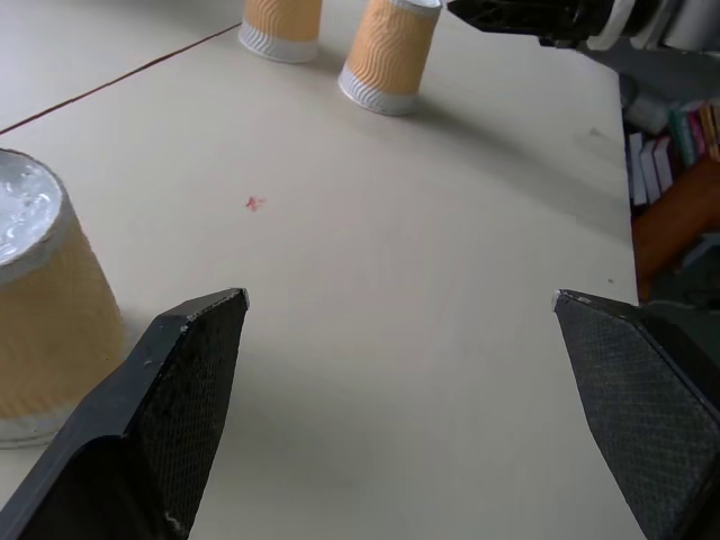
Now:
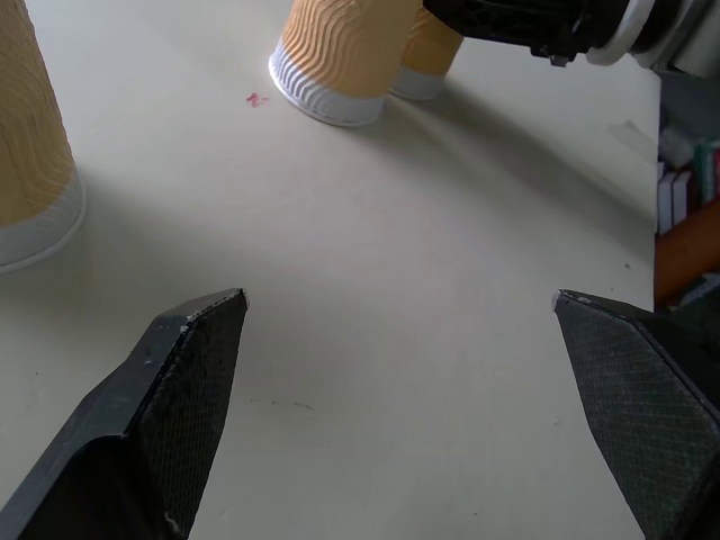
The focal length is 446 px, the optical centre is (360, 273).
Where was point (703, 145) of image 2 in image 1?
[676, 111]
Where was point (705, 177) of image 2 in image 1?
[684, 141]
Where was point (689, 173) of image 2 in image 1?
[667, 139]
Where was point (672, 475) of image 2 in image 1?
on the gripper
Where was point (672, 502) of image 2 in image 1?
on the gripper
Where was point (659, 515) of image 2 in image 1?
on the gripper
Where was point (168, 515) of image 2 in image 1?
on the gripper
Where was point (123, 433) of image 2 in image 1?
on the gripper
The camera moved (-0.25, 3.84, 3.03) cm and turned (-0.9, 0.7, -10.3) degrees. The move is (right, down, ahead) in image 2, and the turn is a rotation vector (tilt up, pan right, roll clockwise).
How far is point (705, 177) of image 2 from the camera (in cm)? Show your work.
In image 1: (684, 141)
Lens distortion: too large to triangulate
Estimated depth ≈ 115.4 cm
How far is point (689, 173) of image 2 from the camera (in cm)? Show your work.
In image 1: (667, 139)
Lens distortion: small
Without the rotation = (667, 139) rotated by (0.9, -0.7, 10.3) degrees = (680, 189)
Parallax in y = 189 - 173 = 16 px
Pixels from centre = 189 - 273 = -84 px
Depth = (focal length · move down - pixels from centre · move ahead) / parallax = (446 · 3.84 - (-84) · 3.03) / 16 = (1712.64 - (-254.52)) / 16 = 1967.16 / 16 = 122.9 cm
